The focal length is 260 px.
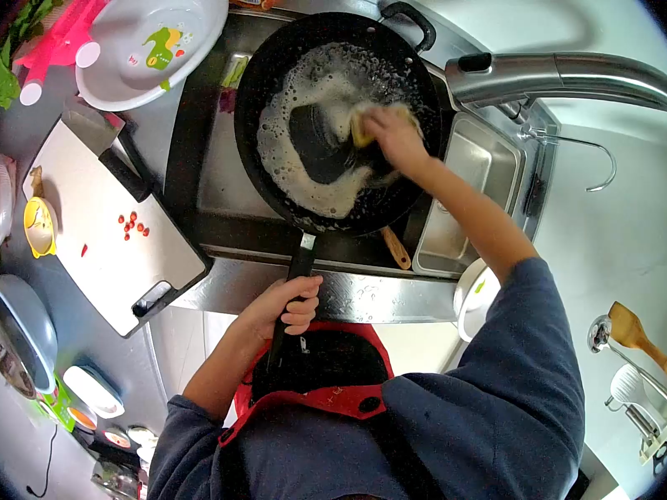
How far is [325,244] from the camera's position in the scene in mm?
382

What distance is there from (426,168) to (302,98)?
9.03 inches

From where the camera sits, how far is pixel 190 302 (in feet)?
1.524

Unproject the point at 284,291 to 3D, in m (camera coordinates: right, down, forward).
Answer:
(-0.062, 0.053, 0.322)

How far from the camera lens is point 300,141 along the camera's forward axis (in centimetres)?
39.7

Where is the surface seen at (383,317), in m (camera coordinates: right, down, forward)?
(0.104, 0.139, 0.514)

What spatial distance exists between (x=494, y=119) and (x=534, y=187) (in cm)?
21.6

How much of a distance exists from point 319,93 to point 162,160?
273 millimetres

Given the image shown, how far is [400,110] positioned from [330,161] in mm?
169

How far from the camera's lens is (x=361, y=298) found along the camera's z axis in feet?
1.585

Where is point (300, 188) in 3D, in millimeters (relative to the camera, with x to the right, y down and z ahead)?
(-53, -101, 408)

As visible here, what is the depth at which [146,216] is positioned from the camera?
11.83 inches

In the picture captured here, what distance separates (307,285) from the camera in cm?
33.2

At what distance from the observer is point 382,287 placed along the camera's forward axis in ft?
1.609

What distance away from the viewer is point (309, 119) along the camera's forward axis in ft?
1.276

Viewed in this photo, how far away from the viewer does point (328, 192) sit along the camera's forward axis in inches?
16.95
